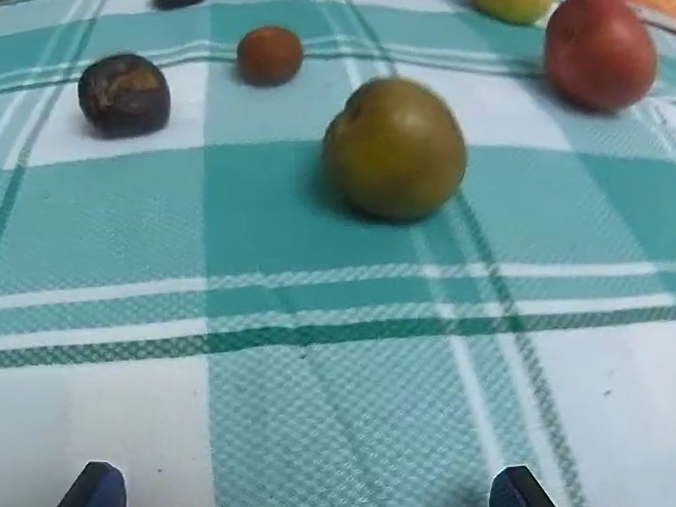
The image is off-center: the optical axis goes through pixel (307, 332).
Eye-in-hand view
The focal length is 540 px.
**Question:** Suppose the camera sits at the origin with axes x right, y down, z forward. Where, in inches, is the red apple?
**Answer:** (5.9, -5.4, 8.7)

